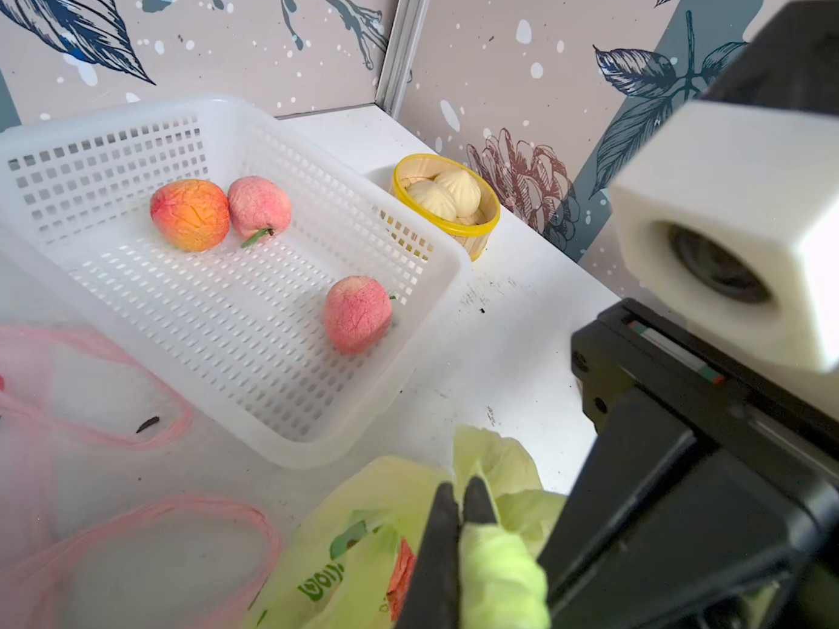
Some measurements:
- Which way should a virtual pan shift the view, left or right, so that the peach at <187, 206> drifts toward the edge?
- Right
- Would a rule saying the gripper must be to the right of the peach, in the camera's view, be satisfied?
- Yes
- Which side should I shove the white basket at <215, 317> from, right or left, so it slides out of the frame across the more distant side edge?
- Left
